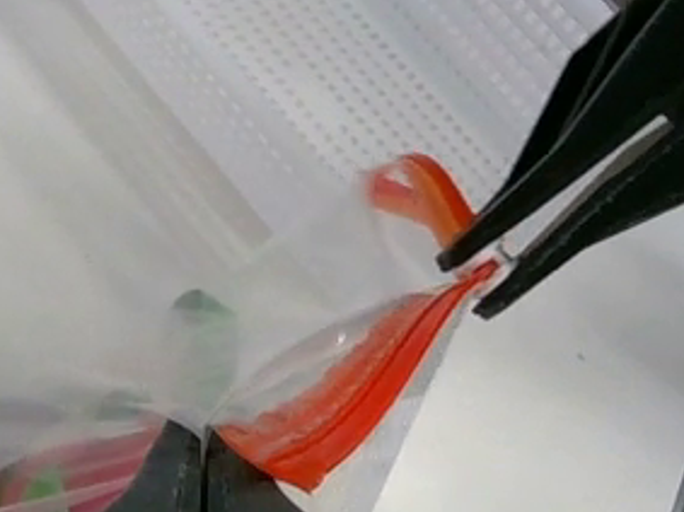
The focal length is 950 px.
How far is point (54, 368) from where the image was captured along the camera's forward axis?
43.6 cm

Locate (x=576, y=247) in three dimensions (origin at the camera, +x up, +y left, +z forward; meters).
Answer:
(0.002, -0.055, 0.232)

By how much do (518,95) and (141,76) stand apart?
23.8 cm

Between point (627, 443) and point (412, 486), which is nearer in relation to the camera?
point (412, 486)

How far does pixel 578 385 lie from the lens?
1.896 feet

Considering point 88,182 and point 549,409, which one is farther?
point 549,409

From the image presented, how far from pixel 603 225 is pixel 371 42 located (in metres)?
0.441

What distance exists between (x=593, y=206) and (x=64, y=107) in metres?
0.365

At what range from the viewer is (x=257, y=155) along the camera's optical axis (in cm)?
48.5

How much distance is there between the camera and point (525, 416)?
0.548m

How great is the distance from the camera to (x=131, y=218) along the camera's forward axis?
1.634 feet

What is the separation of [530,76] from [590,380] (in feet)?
0.629

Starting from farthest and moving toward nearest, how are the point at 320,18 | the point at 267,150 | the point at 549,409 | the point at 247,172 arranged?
the point at 320,18 > the point at 549,409 > the point at 247,172 > the point at 267,150

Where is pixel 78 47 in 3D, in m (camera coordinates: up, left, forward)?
(0.121, 0.153, 0.541)

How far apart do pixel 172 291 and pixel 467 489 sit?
188mm

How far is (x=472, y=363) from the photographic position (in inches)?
21.66

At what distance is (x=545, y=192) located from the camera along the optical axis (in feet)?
0.756

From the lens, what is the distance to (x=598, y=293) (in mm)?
624

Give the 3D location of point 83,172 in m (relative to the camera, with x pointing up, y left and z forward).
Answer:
(0.045, 0.140, 0.499)

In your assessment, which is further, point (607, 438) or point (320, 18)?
point (320, 18)

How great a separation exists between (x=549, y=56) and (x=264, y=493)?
536mm

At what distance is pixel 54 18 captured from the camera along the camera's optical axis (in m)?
0.544

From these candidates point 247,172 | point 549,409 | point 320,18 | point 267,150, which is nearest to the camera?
point 267,150
